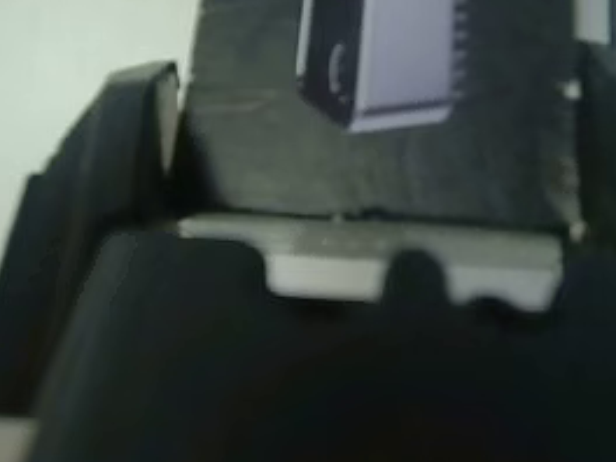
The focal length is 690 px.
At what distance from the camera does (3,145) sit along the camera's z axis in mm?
184

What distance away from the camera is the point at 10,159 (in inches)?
7.21

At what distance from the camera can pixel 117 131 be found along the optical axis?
85 mm

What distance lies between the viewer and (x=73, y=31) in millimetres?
184

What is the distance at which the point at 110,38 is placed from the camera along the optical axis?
7.13 inches

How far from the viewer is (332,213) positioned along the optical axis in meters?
0.093

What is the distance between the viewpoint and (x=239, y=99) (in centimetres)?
9.9

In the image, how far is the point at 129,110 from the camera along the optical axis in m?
0.087
